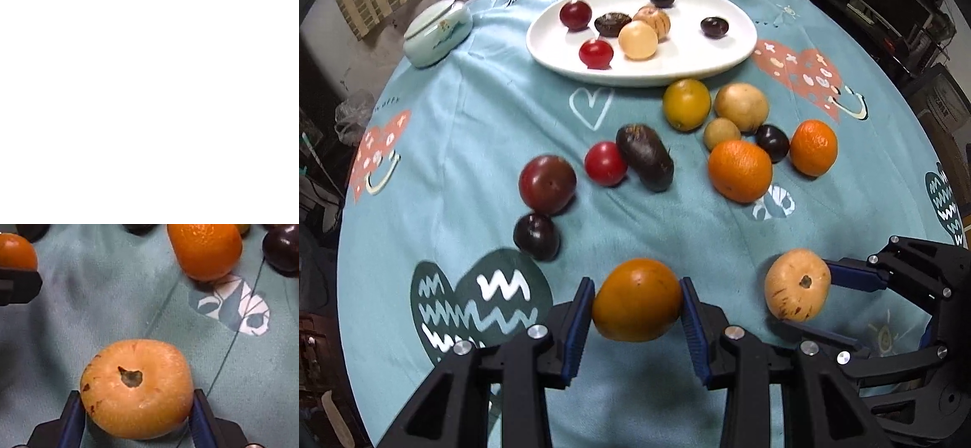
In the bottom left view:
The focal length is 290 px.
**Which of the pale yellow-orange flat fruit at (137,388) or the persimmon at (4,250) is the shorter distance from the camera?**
the pale yellow-orange flat fruit

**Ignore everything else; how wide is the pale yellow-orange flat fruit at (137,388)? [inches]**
1.8 in

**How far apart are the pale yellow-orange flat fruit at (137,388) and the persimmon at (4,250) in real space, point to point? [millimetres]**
98 mm

